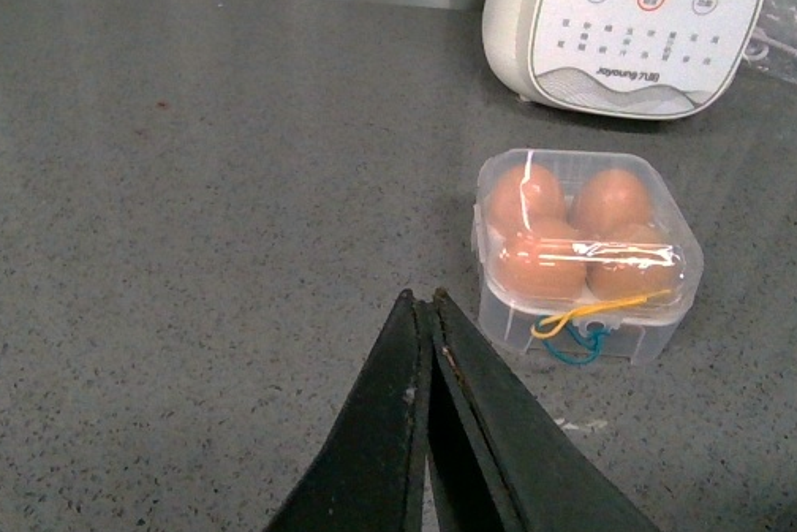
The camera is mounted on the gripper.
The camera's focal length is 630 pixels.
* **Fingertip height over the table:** 16.7 centimeters
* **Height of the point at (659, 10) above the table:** 10.5 centimeters
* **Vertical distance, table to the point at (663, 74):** 5.9 centimeters
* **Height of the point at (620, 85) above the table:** 4.6 centimeters
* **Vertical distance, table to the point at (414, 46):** 0.0 centimeters
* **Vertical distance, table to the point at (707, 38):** 8.9 centimeters
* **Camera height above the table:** 24.1 centimeters
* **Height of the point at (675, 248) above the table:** 6.9 centimeters
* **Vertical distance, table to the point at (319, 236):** 0.0 centimeters
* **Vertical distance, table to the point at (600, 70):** 5.7 centimeters
